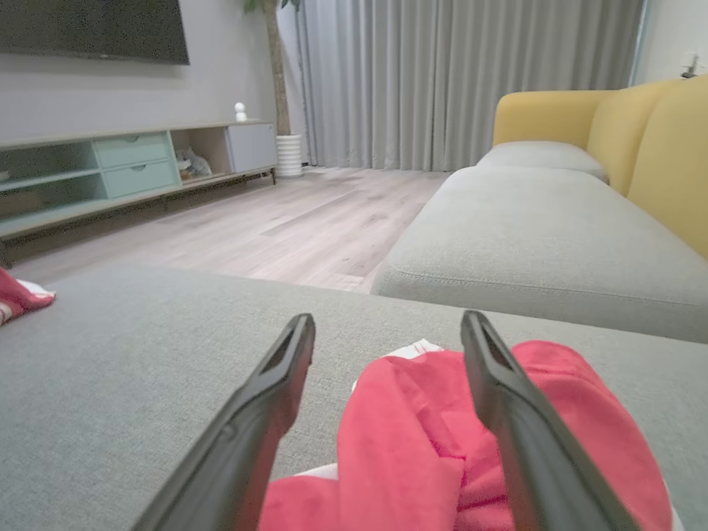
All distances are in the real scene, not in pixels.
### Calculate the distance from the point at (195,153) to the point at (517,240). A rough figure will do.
Approx. 2.7 metres.

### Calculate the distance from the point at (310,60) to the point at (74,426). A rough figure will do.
Approx. 4.2 metres.

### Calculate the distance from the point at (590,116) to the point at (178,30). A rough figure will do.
Approx. 2.7 metres.

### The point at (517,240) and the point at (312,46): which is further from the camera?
The point at (312,46).

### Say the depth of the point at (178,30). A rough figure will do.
Approx. 2.5 metres.

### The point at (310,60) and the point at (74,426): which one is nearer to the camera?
The point at (74,426).

